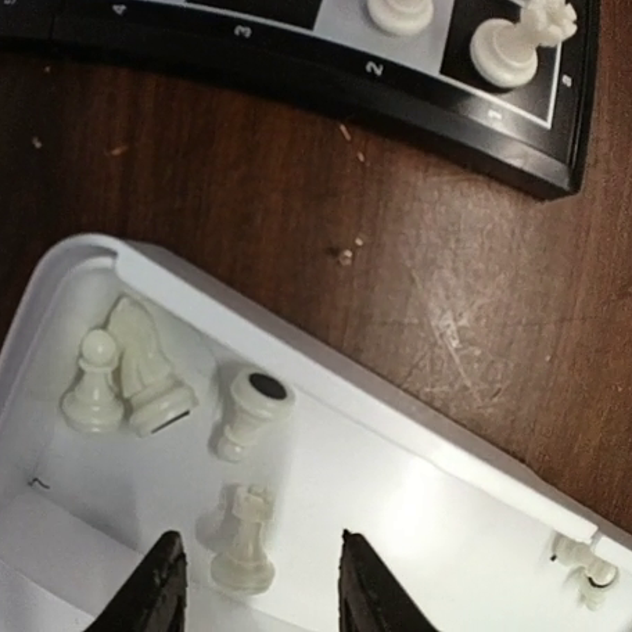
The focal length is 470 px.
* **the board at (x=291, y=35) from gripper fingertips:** 11.7 cm
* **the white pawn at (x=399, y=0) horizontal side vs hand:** right
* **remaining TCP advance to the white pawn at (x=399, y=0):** 4.7 cm
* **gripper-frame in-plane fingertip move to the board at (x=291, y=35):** right by 0.6 cm and up by 10.6 cm
